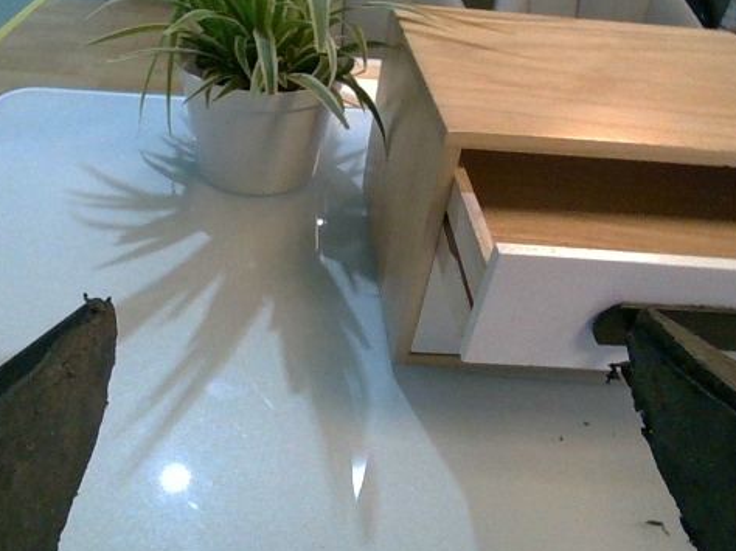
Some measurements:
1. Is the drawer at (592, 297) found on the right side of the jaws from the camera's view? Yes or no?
yes
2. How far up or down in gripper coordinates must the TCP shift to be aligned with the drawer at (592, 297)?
131mm down
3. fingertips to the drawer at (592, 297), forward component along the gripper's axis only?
166mm
